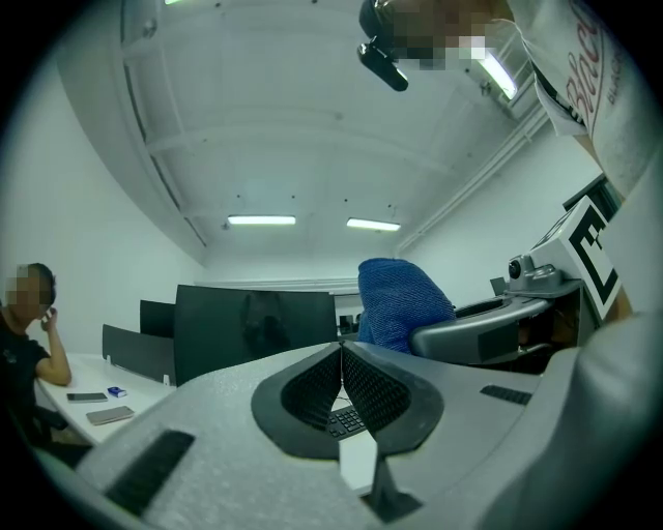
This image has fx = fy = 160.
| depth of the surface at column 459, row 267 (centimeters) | 260 |
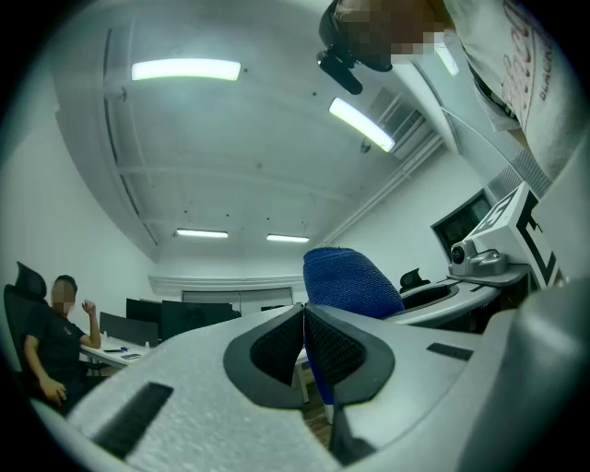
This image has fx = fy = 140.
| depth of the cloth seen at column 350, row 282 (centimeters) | 12 |
